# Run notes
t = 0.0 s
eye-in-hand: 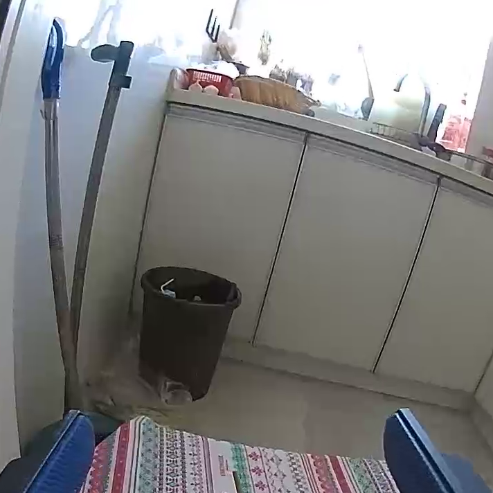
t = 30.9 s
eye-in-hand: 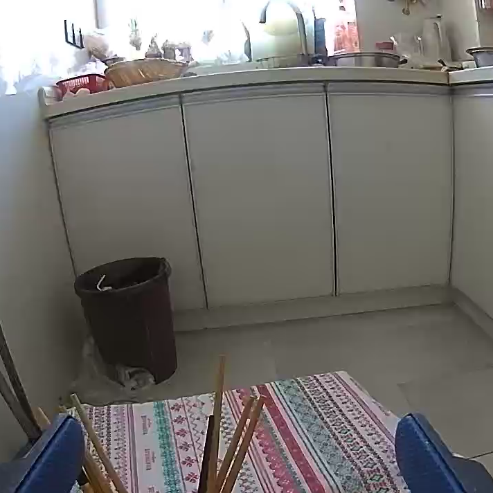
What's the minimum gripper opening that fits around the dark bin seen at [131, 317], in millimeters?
233mm
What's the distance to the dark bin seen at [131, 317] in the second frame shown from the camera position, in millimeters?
1027mm
